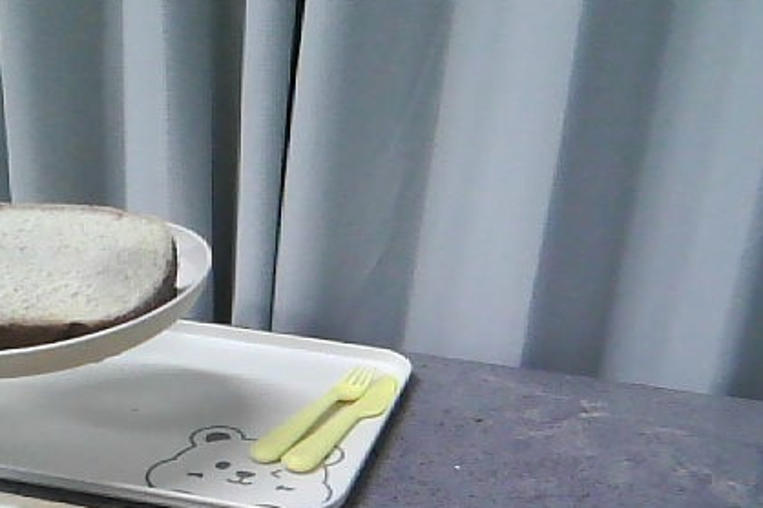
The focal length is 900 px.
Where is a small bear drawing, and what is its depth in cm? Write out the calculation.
Position in the image: (212, 468)
Opposite edges: (176, 454), (327, 481)
Apparent span = sqrt((327 - 176)**2 + (481 - 454)**2) = 153 px
Real span ~ 10.0 cm
Depth = focal length * real span / apparent span = 900 * 10.0 / 153 = 58.8 cm
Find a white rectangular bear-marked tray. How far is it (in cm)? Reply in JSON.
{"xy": [152, 424], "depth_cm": 61.0}
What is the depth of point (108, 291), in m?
0.49
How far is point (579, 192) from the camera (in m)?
0.72
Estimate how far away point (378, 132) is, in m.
0.74
